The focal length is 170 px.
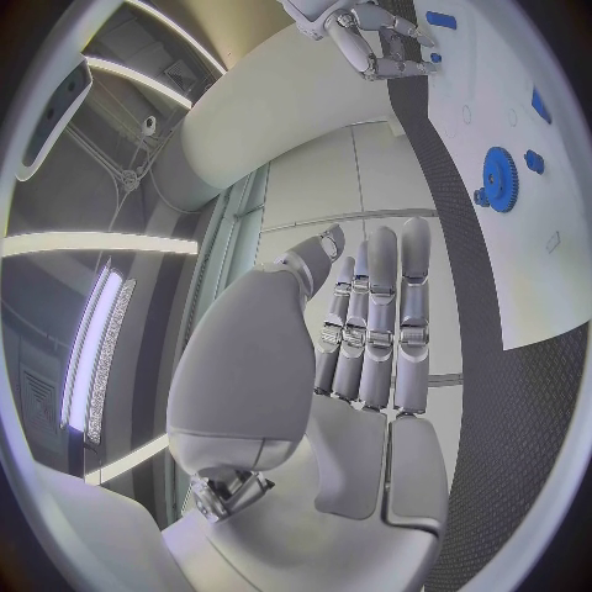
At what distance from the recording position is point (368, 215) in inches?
40.39

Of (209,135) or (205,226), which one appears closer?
(209,135)

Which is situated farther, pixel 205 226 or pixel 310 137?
pixel 205 226

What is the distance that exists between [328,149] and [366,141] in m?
0.356

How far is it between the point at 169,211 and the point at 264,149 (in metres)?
1.353

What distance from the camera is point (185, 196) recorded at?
149.9cm

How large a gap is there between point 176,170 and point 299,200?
127.3 centimetres

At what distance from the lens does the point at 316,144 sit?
141.1 centimetres

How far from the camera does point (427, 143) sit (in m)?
0.256

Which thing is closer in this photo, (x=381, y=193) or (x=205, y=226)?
(x=381, y=193)

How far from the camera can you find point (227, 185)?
1438mm

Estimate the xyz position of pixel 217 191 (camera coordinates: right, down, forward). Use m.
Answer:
(-0.856, -0.895, 1.524)

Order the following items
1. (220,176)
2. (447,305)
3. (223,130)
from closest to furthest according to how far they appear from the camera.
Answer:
(447,305), (223,130), (220,176)

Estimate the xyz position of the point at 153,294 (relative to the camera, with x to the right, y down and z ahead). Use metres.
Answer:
(-1.597, -0.031, 1.443)

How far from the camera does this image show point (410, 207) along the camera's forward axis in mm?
898

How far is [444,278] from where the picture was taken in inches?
30.07

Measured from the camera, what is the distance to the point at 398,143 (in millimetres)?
1000

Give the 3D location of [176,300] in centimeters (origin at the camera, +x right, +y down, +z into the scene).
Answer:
(-124.7, 2.2, 145.9)

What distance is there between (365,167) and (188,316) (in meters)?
1.871

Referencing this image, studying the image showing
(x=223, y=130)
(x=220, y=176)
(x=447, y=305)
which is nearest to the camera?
(x=447, y=305)

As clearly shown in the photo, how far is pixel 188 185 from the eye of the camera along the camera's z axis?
1388 mm

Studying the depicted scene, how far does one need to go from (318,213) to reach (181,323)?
1.414 meters

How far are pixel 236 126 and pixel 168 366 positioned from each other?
1.732 meters
